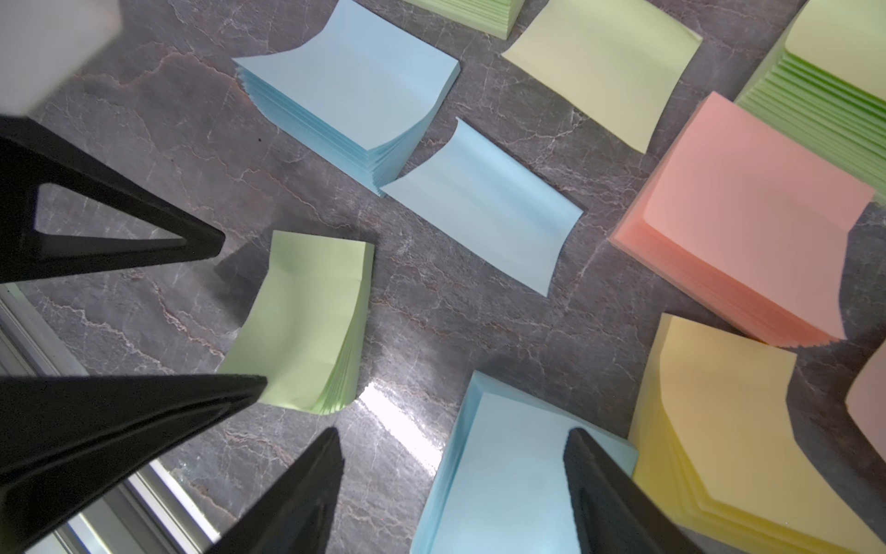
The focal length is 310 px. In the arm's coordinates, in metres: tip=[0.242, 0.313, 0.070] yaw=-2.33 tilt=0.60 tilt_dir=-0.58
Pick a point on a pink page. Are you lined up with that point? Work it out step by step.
Pink page: pixel (749, 201)
Going straight down, the gripper lands at: (463, 408)
Gap right in the picture ≈ 0.127 m
Gap up in the picture ≈ 0.085 m
Picture right, in the arm's axes = (cos(yaw), sin(yaw)) = (cos(-2.33), sin(-2.33)) = (-0.688, -0.725)
Picture up, in the arm's axes = (-sin(yaw), cos(yaw)) = (0.725, -0.688)
Move = gap right * picture right + gap up * picture up = 0.127 * (-0.688, -0.725) + 0.085 * (0.725, -0.688) = (-0.026, -0.151) m
New position = tip + move = (0.242, 0.313) + (-0.026, -0.151) = (0.216, 0.162) m
Distance to move = sqrt((-0.026)^2 + (-0.151)^2) = 0.153 m
Lined up (within 0.02 m)? 0.153 >= 0.02, so no
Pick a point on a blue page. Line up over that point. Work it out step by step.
Blue page: pixel (472, 189)
Going straight down, the gripper lands at: (463, 408)
Gap right in the picture ≈ 0.003 m
Gap up in the picture ≈ 0.097 m
Picture right, in the arm's axes = (cos(yaw), sin(yaw)) = (cos(-2.33), sin(-2.33)) = (-0.688, -0.725)
Picture up, in the arm's axes = (-sin(yaw), cos(yaw)) = (0.725, -0.688)
Move = gap right * picture right + gap up * picture up = 0.003 * (-0.688, -0.725) + 0.097 * (0.725, -0.688) = (0.068, -0.069) m
New position = tip + move = (0.242, 0.313) + (0.068, -0.069) = (0.310, 0.244) m
Distance to move = sqrt(0.068^2 + (-0.069)^2) = 0.097 m
Lined up before moving (within 0.02 m)? 0.097 >= 0.02, so no
